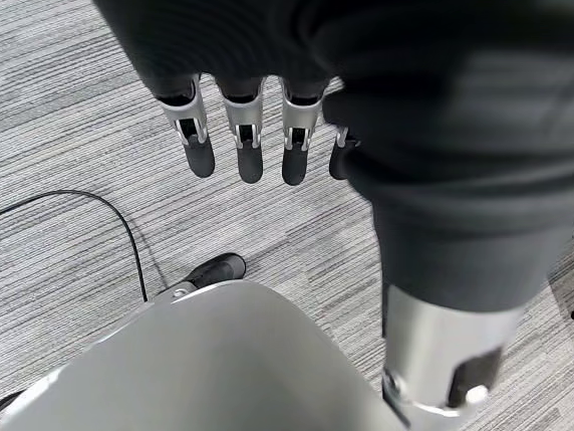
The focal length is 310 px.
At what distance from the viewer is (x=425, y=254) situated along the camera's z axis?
0.062 metres

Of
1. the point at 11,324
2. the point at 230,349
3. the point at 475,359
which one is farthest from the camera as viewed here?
the point at 11,324

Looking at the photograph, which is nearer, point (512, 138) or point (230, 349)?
point (512, 138)

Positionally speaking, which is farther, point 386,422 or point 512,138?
point 386,422

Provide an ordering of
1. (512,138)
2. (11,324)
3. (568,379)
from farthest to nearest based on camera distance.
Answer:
(568,379), (11,324), (512,138)

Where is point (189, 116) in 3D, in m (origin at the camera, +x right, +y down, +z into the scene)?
(-0.041, -0.041, 0.134)

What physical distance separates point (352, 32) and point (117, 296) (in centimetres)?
62.1

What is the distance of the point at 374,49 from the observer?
5.1 cm

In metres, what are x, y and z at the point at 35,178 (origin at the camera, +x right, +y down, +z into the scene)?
(-0.439, -0.064, 0.553)

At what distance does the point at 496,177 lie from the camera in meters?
0.051

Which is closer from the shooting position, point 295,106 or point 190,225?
point 295,106

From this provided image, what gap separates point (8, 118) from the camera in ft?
1.819

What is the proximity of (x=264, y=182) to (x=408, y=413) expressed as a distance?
1.843 feet

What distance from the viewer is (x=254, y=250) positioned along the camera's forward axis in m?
0.609

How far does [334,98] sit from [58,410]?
0.154 metres

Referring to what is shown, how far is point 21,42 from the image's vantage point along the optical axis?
570 millimetres

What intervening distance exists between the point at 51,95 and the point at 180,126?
23.34 inches

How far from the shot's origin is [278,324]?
98 mm

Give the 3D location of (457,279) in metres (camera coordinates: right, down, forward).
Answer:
(0.034, 0.013, 0.062)

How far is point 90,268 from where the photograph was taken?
55.3 centimetres

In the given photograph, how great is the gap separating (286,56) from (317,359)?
0.104 meters

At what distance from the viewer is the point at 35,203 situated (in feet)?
1.799

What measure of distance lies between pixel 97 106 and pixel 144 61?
0.603 meters
